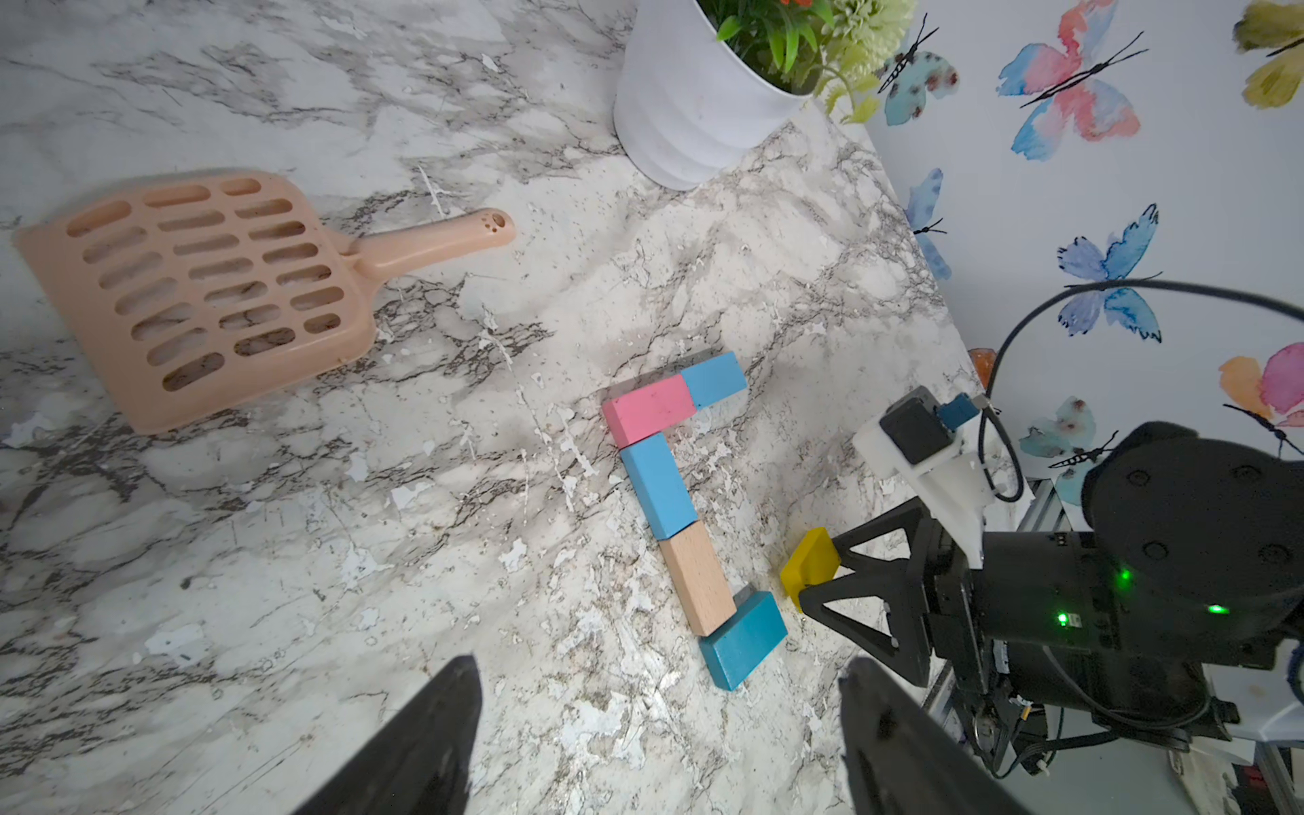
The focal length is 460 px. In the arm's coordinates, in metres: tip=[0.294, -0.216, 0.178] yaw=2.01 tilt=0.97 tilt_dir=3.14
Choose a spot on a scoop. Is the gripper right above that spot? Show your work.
Scoop: pixel (198, 281)
Where the gripper would land: (482, 633)
Gap right in the image ≈ -0.134 m
Gap up in the image ≈ 0.127 m
Image right, in the arm's axes = (cos(yaw), sin(yaw)) = (cos(2.01), sin(2.01)) = (-0.425, 0.905)
Image up, in the arm's axes = (-sin(yaw), cos(yaw)) = (-0.905, -0.425)
Move = gap right × image right + gap up × image up = -0.134 × (-0.425, 0.905) + 0.127 × (-0.905, -0.425) = (-0.058, -0.175) m
Goal = tip + move = (0.294, -0.216) + (-0.058, -0.175) = (0.236, -0.391) m
Length of the move = √((-0.058)² + (-0.175)²) = 0.184 m
Lined up (within 0.02 m)? 0.184 ≥ 0.02, so no
